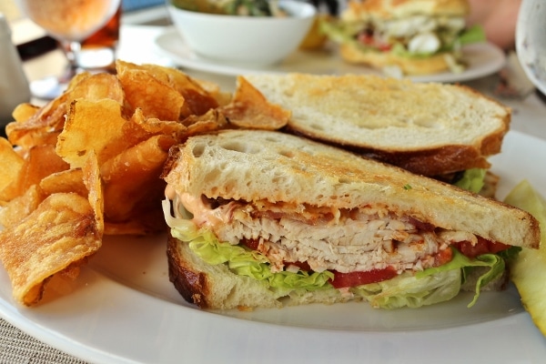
### ok so the round white plate located at x=325, y=61 and the tomato slice located at x=362, y=278, which one is further away from the camera in this shot
The round white plate, by depth.

### Give the 3D distance separating the round white plate located at x=325, y=61 and the kettle-cooked chip located at x=135, y=179. (in millimeters) A rough figure will do.
I'd say 319 mm.

### The grilled bread crust located at x=333, y=182 is how far from the tomato slice located at x=362, y=278 in millimeters? A rough figure will do.
I'd say 40 mm.

### How long is the round white plate located at x=325, y=61 at its longest point in millimeters? A rough figure will do.
241 mm, roughly.

